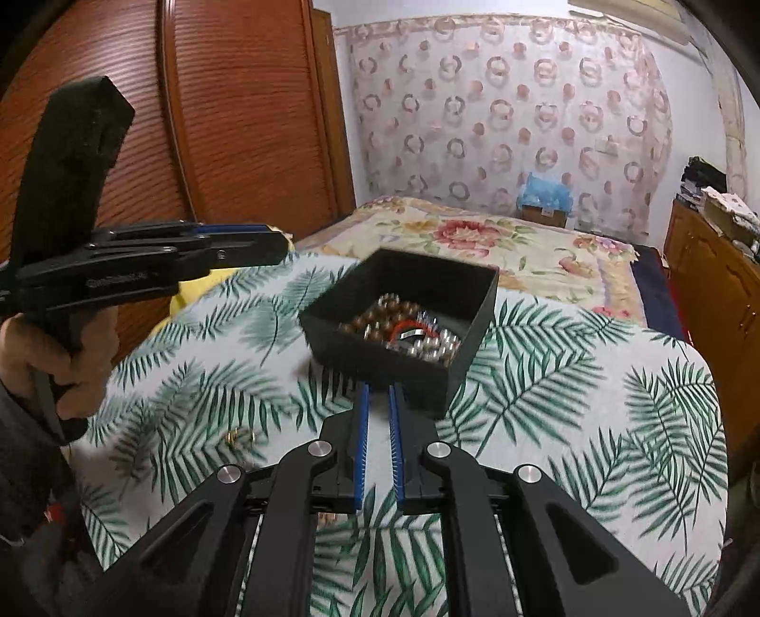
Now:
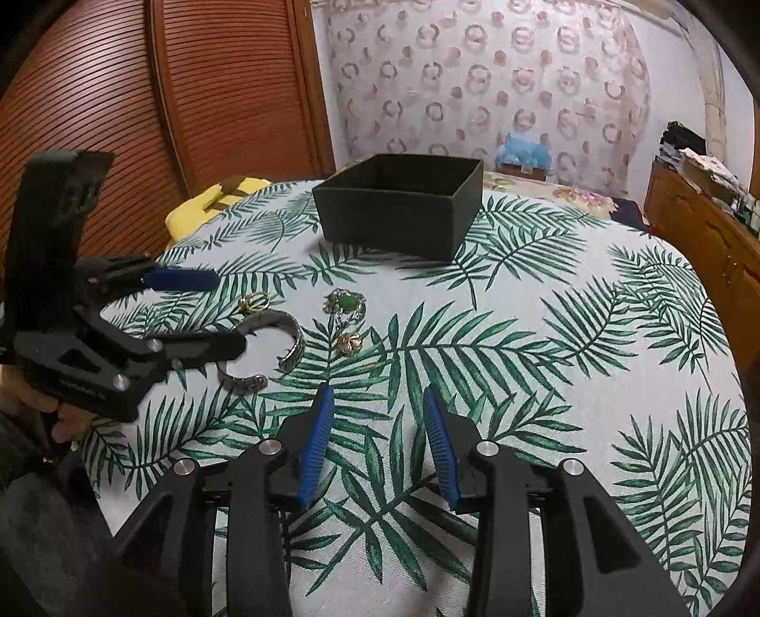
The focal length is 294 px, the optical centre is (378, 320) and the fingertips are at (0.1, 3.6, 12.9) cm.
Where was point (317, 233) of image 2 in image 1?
[308, 349]
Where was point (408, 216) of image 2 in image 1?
[400, 371]
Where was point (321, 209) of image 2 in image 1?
[309, 337]
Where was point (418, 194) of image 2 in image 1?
[411, 357]
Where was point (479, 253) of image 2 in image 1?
[478, 401]
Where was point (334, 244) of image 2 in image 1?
[325, 368]
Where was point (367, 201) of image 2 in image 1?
[355, 349]
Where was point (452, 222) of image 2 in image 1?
[447, 385]
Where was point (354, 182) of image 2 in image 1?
[351, 291]
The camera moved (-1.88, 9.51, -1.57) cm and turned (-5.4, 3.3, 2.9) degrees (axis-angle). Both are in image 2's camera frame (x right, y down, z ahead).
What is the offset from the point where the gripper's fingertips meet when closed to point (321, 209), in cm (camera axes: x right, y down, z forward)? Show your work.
Match in image 1: (309, 337)
Lens distortion: too large to triangulate
Estimated depth: about 24.9 cm
Right of the camera: about -5.2 cm
Down from the camera: about -10.1 cm
Offset = (right, down, depth) - fingertips = (-5.2, -10.1, 24.9) - (0.1, 3.6, 12.9) = (-5.3, -13.7, 12.0) cm
If I closed now, would that point be between the fingertips? no
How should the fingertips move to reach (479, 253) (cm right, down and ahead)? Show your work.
Match in image 1: (478, 401)
Lens distortion: too large to triangulate
Estimated depth: about 23.3 cm
Right of the camera: about 8.5 cm
Down from the camera: about -5.6 cm
Offset = (right, down, depth) - fingertips = (8.5, -5.6, 23.3) - (0.1, 3.6, 12.9) = (8.4, -9.2, 10.4) cm
If I closed now, would that point be between the fingertips? no
